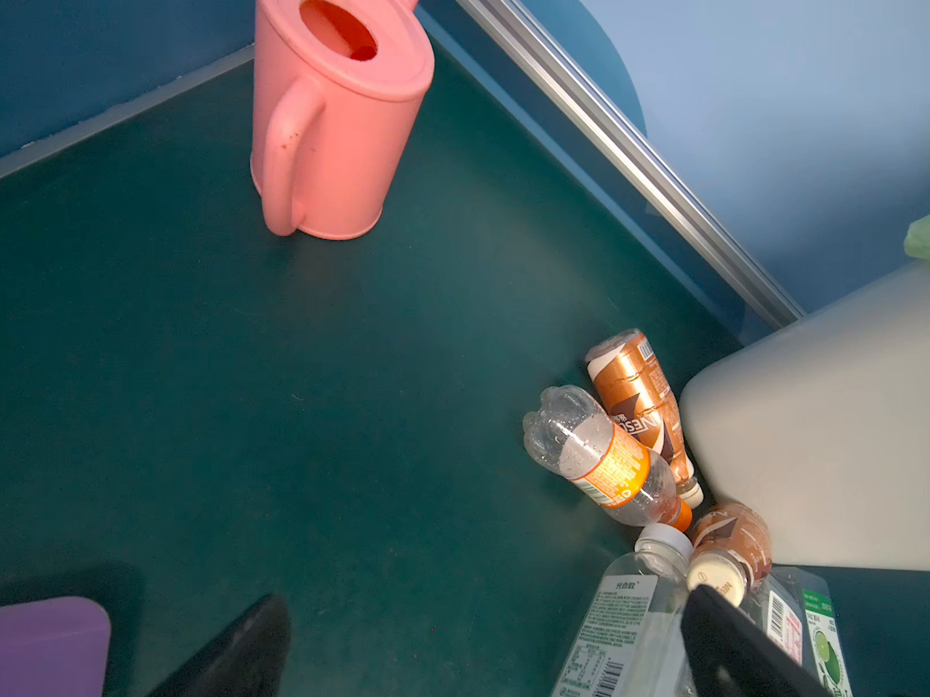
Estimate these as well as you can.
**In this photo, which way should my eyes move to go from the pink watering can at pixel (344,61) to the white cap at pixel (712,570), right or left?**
right

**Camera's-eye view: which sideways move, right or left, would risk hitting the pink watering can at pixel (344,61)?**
left

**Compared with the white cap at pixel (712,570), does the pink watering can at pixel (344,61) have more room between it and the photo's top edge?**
no

